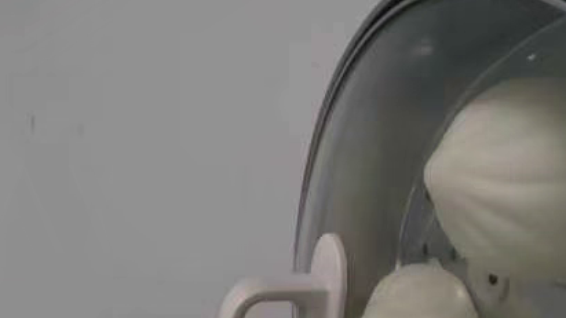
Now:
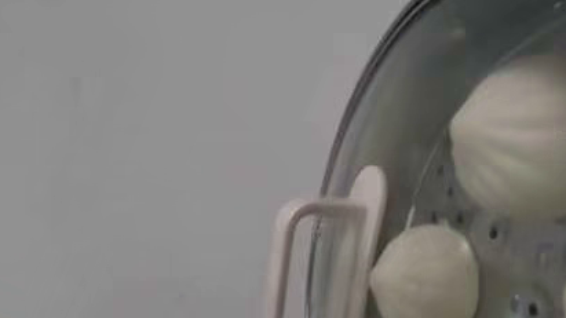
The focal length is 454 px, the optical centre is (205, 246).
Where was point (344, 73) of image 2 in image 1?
[323, 77]
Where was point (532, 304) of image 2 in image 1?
out of view
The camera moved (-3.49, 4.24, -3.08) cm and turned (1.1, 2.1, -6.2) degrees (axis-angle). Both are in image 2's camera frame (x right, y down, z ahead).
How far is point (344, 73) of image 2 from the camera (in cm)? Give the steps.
Same point in image 1: (323, 77)
Lens distortion: small
With the camera's turn undone = (323, 77) rotated by (-1.1, -2.1, 6.2) degrees = (321, 101)
Shift in y = 101 − 73 = 28 px
Pixels from centre = 101 − 246 = -145 px
Depth = (focal length × move down − pixels from centre × move ahead) ÷ shift = (454 × 4.24 − (-145) × (-3.08)) ÷ 28 = (1924.96 − 446.6) ÷ 28 = 1478.36 ÷ 28 = 52.8 cm
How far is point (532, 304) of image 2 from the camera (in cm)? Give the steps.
Same point in image 1: out of view, so can't triangulate
Depth ≈ 23.3 cm
